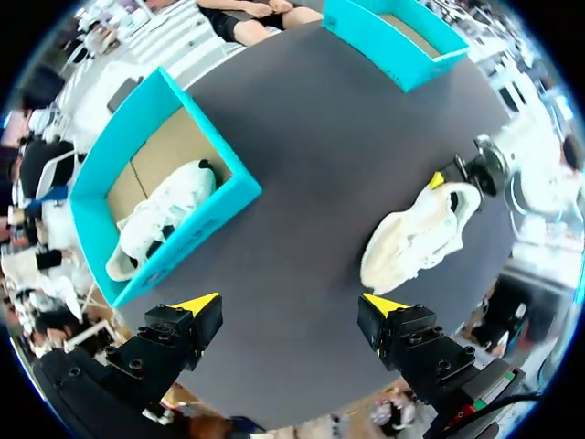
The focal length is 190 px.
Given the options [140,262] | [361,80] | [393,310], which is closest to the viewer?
[393,310]

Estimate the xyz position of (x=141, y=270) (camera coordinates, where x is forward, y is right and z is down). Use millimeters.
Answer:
(214, -218, 68)

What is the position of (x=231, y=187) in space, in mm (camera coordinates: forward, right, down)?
(207, -66, -41)

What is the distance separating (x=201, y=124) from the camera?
20.3 centimetres

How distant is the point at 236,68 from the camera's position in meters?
0.328

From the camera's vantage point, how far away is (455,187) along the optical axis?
257mm

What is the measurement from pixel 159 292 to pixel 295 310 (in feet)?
1.057

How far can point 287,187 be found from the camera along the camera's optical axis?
34.4 centimetres

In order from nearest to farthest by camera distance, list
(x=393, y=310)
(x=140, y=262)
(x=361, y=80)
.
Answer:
(x=393, y=310)
(x=140, y=262)
(x=361, y=80)

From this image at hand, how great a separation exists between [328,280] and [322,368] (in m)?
0.240

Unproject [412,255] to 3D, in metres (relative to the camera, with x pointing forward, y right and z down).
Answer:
(0.257, 0.190, 0.050)

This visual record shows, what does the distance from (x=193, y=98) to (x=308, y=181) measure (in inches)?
13.08

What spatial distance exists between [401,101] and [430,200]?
0.244 meters

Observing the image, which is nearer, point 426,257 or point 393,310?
point 393,310

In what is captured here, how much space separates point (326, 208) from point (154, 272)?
32.3cm

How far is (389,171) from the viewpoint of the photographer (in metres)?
0.338

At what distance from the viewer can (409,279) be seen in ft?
1.151

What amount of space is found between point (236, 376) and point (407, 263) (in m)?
0.480

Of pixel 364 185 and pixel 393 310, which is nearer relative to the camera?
pixel 393 310

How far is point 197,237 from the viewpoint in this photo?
28.8cm

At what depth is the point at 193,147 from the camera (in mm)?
335

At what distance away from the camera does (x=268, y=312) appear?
35.9 cm
